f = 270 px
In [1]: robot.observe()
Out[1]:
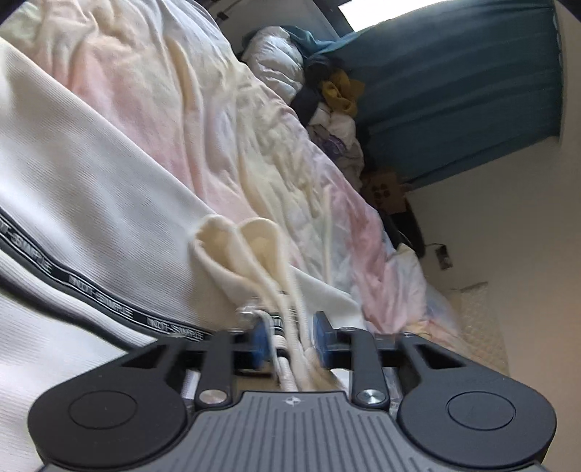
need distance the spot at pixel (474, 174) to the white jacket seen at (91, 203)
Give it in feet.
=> Around 8.0 feet.
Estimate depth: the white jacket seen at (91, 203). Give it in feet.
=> Close to 0.4 feet.
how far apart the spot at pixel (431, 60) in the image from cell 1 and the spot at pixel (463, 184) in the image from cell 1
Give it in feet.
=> Looks like 3.6 feet.
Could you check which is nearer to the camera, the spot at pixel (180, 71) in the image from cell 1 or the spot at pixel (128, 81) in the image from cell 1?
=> The spot at pixel (128, 81) in the image from cell 1, I think.
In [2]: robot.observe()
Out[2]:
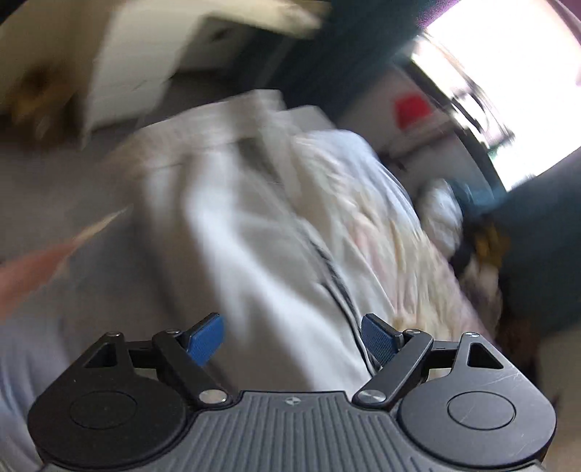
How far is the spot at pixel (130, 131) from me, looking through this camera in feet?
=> It's roughly 3.1 feet from the lens.
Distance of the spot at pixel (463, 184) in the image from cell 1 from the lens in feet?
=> Approximately 6.1 feet.
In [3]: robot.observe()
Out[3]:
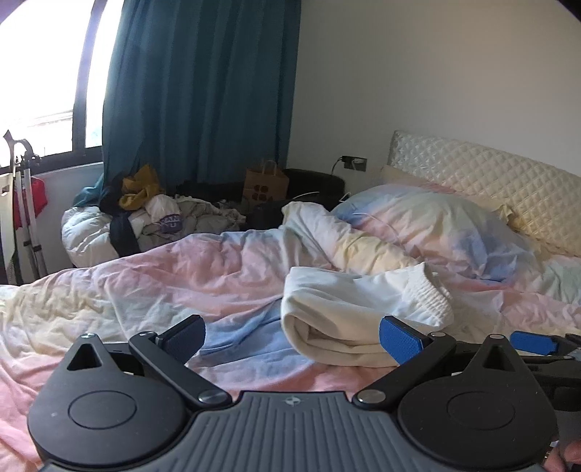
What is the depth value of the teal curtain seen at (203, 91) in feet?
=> It's about 5.0 feet away.
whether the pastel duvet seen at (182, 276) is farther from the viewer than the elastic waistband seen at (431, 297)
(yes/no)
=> Yes.
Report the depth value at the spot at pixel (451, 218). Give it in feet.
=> The spot at pixel (451, 218) sits about 2.6 feet away.
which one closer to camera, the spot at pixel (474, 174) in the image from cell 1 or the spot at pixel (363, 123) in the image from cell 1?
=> Pretty sure it's the spot at pixel (363, 123) in the image from cell 1.
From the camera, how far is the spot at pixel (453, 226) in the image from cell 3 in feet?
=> Maybe 2.5 feet.
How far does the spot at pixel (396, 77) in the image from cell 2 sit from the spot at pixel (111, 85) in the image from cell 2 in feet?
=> Close to 4.8 feet.
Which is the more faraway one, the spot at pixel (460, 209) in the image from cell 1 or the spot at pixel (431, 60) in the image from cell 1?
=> The spot at pixel (460, 209) in the image from cell 1 sits farther back.
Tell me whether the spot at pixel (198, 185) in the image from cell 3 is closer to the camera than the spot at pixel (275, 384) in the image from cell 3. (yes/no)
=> No.
